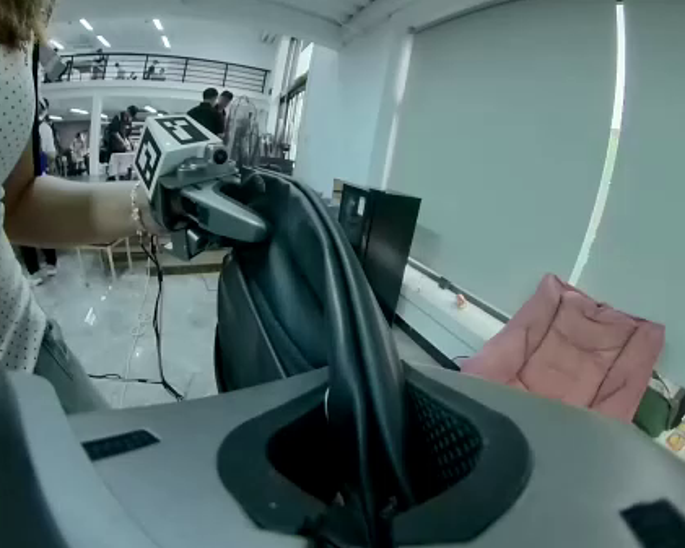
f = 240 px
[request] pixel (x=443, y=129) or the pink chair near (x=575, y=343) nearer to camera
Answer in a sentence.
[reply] The pink chair near (x=575, y=343) is closer.
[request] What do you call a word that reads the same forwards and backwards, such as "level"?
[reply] A word like that is called a palindrome.
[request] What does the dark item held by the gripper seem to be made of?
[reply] It seems to be made of black leather or a leather-like material.
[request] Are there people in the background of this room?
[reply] Yes, several people
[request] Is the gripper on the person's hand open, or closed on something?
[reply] Closed on the black material
